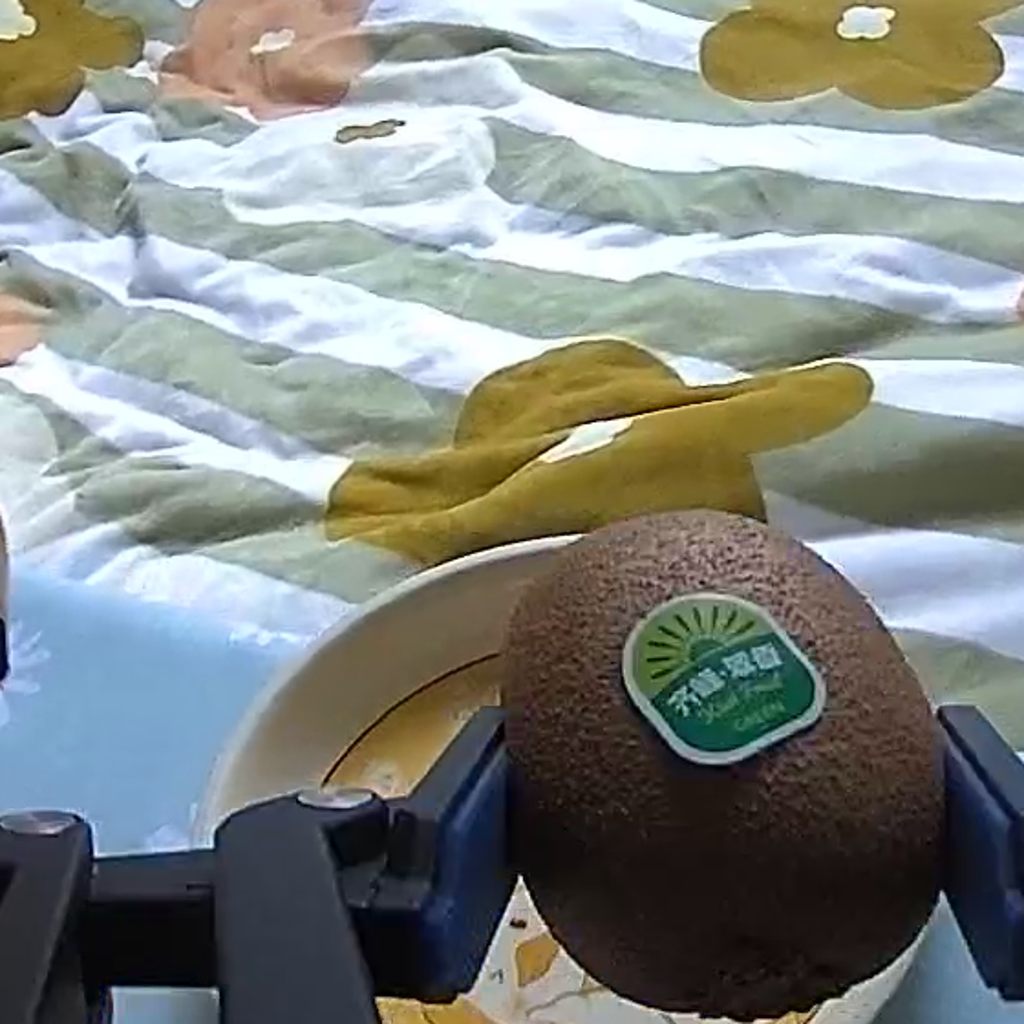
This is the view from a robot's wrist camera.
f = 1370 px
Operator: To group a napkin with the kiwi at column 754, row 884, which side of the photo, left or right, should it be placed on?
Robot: right
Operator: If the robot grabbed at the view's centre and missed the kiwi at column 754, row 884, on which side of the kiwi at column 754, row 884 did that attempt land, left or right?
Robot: left
